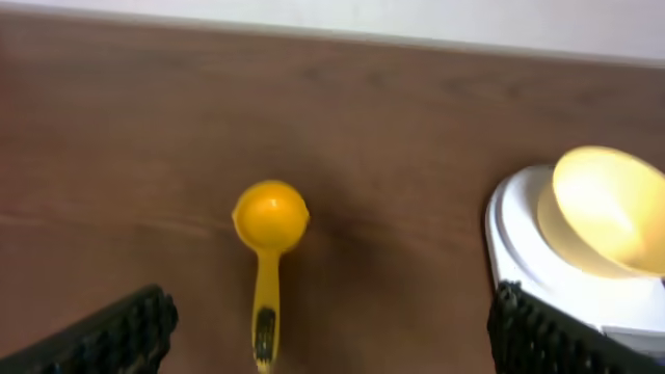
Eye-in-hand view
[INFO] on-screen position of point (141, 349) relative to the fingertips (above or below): below
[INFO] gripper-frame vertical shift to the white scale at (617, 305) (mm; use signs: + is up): -143
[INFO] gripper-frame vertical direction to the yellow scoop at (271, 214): down
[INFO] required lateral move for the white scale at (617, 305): right
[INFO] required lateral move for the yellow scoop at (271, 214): left
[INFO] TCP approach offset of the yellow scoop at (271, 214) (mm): 202
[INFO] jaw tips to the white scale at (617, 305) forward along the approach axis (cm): 14.0
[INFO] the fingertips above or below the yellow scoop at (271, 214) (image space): below
